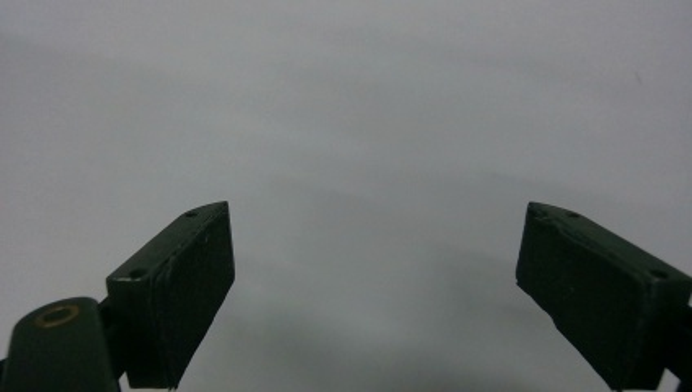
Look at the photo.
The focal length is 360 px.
> Find the depth of the spot at 630,26.
6.4 inches
> In terms of distance to the camera, which is greater: the spot at 650,57 or the spot at 655,244?
The spot at 650,57
> I want to know how far the spot at 394,249 is from the camera.
4.9 inches
> Length of the straight line joining the spot at 650,57 and the spot at 330,211?
6.2 inches
> Measure the spot at 394,249 to the spot at 655,244, straight line.
3.7 inches
> Estimate depth: the spot at 149,147.
5.4 inches
> Next, the distance between the spot at 149,147 and the spot at 92,257.
1.8 inches
> Can you tell how far the spot at 330,211 is from the camera?
5.1 inches
